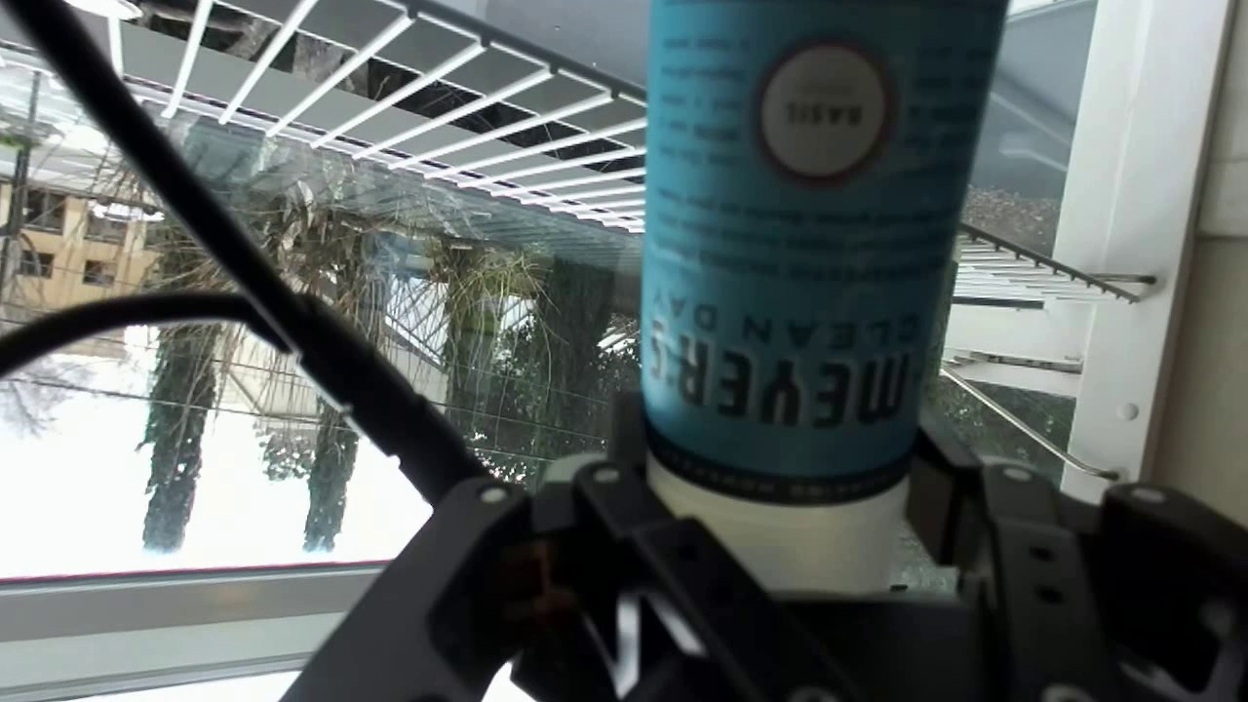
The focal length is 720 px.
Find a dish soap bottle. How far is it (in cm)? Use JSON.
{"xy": [799, 292], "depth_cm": 11.2}
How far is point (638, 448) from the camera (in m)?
0.135
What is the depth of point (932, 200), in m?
0.110
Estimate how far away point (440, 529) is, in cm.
10.7
